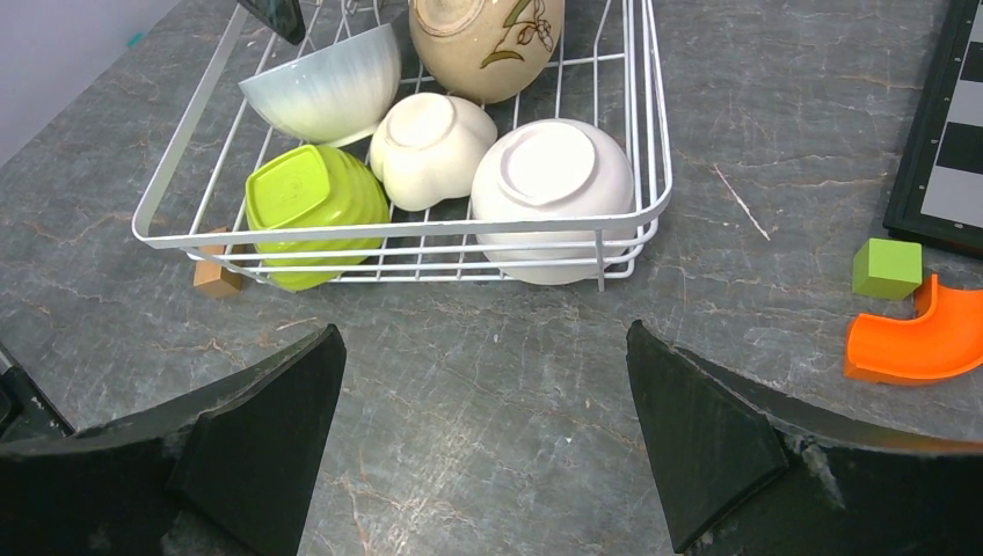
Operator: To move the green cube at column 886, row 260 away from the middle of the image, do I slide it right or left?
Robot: right
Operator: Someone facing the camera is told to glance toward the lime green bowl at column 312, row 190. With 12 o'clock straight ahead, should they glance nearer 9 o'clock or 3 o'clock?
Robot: 3 o'clock
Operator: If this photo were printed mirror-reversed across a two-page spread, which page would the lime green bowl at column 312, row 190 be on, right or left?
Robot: right
